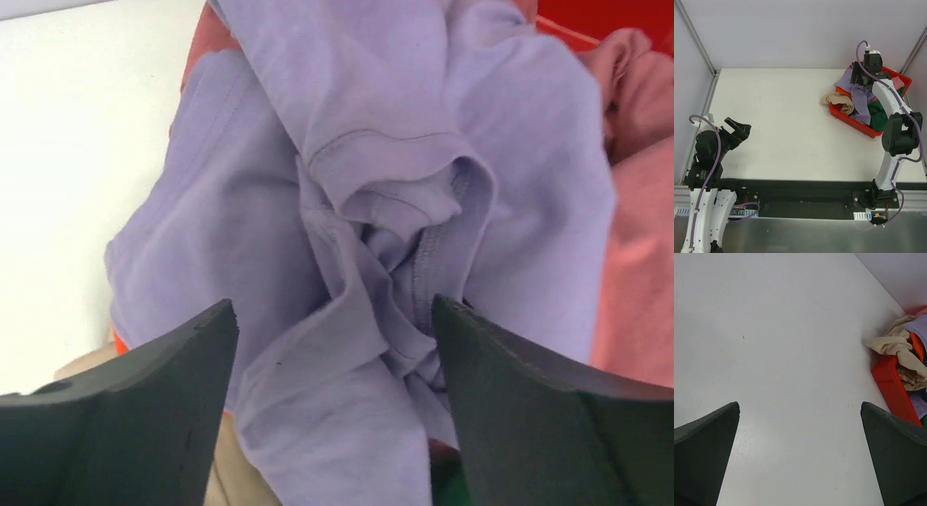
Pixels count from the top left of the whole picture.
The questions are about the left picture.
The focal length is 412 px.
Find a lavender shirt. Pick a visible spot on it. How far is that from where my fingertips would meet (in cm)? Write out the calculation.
Where the fingertips would meet: pixel (334, 307), depth ≈ 14.9 cm
Lavender shirt: pixel (369, 127), depth ≈ 14.9 cm
Forward = object depth − fingertip depth = 14.9 − 14.9 = 0.0 cm
Right of the fingertips ≈ 1.3 cm
Down from the fingertips ≈ -6.5 cm
Straight-line distance = √(forward² + right² + down²) = √(0.0² + 1.3² + (-6.5)²) = 6.6 cm
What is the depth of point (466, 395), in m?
0.112
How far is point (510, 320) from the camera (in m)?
0.171
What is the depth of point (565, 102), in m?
0.189
